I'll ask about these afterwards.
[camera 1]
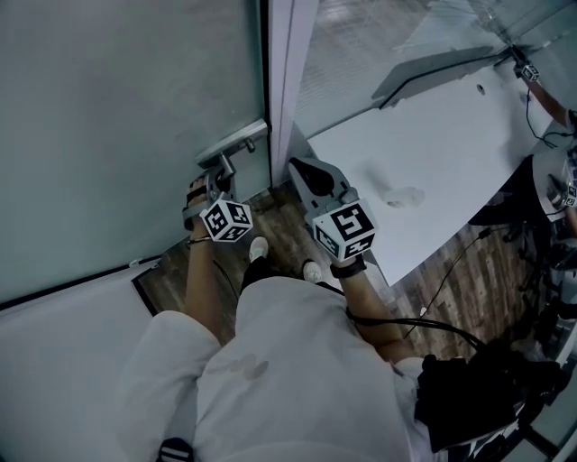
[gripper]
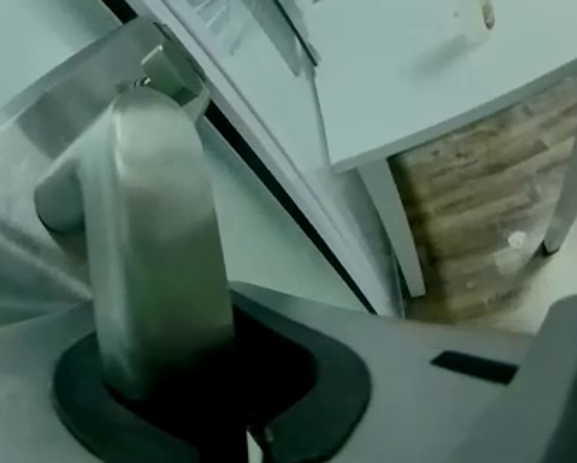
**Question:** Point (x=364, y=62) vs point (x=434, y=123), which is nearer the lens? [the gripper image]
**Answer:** point (x=434, y=123)

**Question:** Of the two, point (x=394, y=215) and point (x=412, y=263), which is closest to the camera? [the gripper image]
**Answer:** point (x=394, y=215)

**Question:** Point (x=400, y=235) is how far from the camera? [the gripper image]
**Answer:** 0.642 m

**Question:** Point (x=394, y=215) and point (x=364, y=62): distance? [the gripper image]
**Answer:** 0.330 m

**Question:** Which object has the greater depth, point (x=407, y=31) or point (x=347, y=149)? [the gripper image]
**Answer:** point (x=407, y=31)

